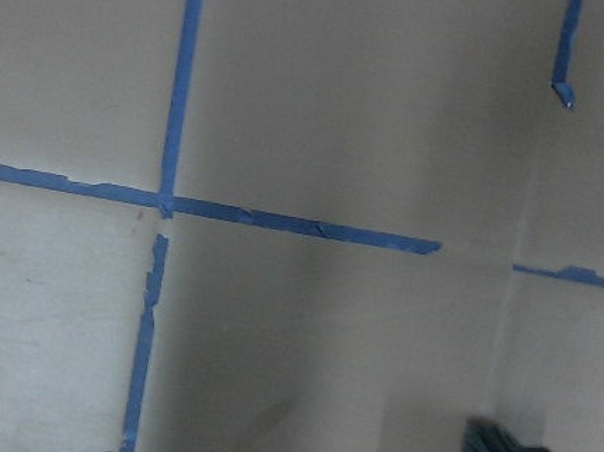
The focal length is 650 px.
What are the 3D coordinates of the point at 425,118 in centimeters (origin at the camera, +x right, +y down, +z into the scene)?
(8.1, -7.1, 43.5)

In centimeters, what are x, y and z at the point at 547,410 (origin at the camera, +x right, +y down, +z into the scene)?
(17.1, 12.9, 46.4)

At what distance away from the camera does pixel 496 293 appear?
0.452 m

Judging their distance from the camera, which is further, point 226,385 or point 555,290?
point 555,290

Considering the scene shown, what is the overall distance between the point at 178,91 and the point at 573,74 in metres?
0.262

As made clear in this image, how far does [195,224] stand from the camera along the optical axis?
0.419 meters

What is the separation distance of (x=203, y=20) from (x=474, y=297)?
0.256m

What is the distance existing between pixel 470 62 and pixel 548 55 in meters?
0.054

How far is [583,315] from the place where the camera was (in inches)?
18.21

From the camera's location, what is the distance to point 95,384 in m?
0.416

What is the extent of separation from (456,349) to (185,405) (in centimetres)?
18.7

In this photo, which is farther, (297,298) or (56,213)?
(297,298)

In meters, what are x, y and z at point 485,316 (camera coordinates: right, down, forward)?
(0.125, 0.062, 0.452)

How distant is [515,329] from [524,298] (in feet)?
0.073

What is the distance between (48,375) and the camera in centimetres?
41.1

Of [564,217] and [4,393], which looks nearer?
[4,393]

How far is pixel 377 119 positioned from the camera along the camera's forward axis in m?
0.431

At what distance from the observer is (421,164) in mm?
438

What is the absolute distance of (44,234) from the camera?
15.93 inches

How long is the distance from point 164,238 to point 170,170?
0.044 metres

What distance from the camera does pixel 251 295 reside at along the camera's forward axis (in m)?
0.428
